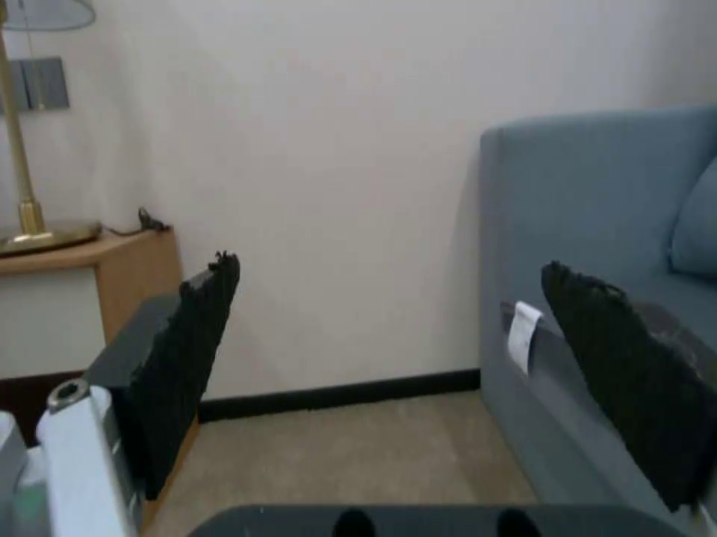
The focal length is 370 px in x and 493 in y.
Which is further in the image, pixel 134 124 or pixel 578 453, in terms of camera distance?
pixel 134 124

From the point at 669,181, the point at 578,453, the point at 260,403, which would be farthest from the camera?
the point at 260,403

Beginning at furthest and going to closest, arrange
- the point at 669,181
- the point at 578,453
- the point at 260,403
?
the point at 260,403, the point at 669,181, the point at 578,453

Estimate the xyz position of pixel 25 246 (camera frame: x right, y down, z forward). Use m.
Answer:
(-0.615, -0.035, 0.666)

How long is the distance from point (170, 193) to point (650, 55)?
1318 mm

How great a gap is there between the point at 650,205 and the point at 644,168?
2.58 inches

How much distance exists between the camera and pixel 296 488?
810 mm

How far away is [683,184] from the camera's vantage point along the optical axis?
825mm

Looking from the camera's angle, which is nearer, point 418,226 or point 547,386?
point 547,386

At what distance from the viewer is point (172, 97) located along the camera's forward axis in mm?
925

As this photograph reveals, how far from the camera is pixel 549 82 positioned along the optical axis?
0.972 m

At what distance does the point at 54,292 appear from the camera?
0.636 meters

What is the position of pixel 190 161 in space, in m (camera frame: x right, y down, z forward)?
(-0.442, -0.216, 0.949)

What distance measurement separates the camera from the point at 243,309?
1.009 metres

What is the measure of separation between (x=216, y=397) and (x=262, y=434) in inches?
6.79

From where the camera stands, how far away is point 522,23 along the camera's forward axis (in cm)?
94.7

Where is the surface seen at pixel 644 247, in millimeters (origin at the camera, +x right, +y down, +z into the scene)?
(657, -40, 830)

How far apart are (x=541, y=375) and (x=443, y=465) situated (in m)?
0.313

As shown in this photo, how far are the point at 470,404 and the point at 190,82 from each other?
99.3cm

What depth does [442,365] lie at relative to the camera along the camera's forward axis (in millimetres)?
1073

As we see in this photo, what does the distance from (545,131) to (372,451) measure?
70.7cm

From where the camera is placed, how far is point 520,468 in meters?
0.804
